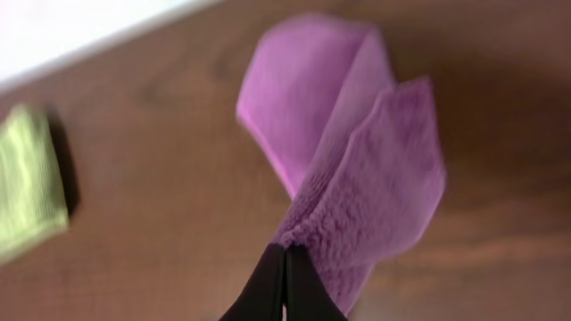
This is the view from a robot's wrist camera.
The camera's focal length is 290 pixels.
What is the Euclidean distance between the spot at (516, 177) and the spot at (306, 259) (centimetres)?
21.6 centimetres

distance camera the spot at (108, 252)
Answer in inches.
11.5 inches

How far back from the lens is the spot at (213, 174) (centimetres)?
28.6 centimetres

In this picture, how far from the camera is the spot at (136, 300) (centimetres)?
27.0 centimetres

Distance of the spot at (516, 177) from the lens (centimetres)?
21.5 centimetres

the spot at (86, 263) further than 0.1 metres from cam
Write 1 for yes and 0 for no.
1

